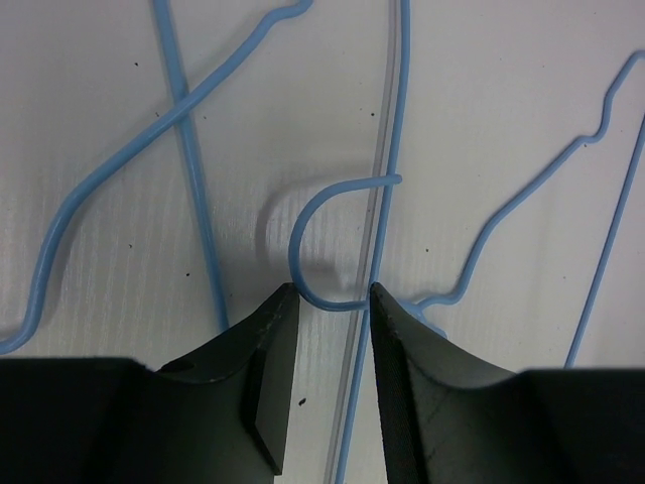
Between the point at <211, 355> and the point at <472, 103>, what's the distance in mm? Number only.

164

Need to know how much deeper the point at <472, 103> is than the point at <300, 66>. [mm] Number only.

40

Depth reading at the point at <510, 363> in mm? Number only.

223

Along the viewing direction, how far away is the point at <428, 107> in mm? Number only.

172

